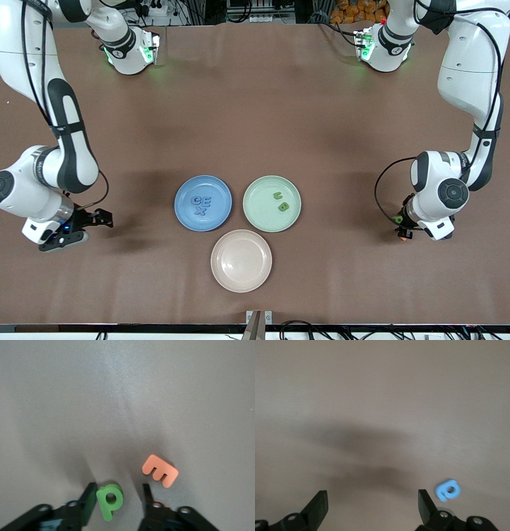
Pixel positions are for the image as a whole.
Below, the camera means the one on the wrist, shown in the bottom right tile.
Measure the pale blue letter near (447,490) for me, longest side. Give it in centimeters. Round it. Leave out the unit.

4

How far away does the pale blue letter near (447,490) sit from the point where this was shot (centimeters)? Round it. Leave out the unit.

23

